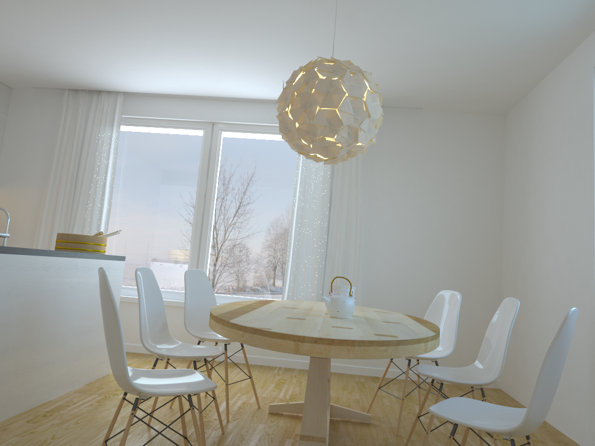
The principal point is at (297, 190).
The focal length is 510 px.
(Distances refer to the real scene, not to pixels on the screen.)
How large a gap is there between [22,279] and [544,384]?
2.68m

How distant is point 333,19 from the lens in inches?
142

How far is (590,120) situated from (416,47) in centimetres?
132

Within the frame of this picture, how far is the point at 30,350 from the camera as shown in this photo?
3.05 meters

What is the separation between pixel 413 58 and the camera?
162 inches

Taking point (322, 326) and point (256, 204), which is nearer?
point (322, 326)

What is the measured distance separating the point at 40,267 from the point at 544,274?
361 cm

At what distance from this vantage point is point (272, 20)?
12.1 feet

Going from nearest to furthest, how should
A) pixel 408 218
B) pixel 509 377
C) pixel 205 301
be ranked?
pixel 205 301 → pixel 509 377 → pixel 408 218

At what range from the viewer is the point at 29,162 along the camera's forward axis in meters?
5.62

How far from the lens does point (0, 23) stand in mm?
4112

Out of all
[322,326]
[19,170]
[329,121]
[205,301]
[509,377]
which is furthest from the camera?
[19,170]

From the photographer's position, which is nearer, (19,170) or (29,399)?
(29,399)

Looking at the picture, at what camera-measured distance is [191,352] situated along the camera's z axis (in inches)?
114

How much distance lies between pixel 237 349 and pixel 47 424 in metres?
2.43

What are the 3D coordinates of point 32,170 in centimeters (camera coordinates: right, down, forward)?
(-289, -22, 560)

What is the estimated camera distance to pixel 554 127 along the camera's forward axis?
4.04 meters

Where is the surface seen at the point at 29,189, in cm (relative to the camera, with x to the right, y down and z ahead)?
(-290, -2, 557)

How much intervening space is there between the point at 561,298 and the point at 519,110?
6.42 ft

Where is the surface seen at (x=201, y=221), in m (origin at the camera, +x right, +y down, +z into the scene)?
(-1.01, 0.33, 5.46)

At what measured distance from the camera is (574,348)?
3434 mm

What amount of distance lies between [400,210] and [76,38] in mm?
3371

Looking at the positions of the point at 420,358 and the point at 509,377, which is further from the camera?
the point at 509,377
